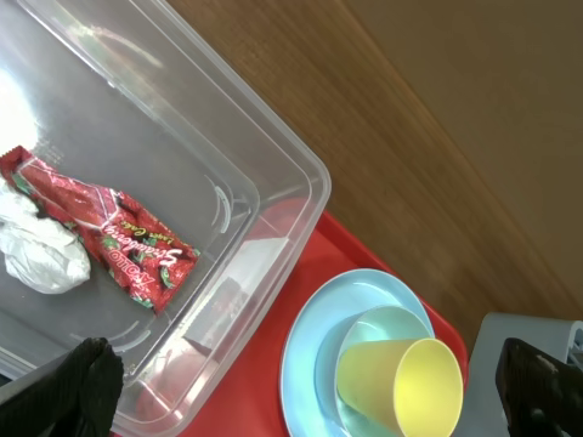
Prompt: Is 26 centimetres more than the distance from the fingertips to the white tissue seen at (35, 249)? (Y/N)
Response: Y.

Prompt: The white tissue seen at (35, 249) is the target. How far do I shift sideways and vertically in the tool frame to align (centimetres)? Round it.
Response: 16 centimetres left; 4 centimetres down.

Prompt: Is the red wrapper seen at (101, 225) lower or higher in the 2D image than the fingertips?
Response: Higher.

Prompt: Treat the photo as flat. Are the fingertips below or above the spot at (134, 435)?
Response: Above.

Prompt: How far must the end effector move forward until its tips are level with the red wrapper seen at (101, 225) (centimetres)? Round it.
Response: Approximately 16 centimetres.

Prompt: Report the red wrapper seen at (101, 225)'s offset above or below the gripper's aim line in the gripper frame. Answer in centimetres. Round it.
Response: 5 centimetres down.

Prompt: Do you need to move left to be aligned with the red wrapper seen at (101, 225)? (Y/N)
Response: Y.

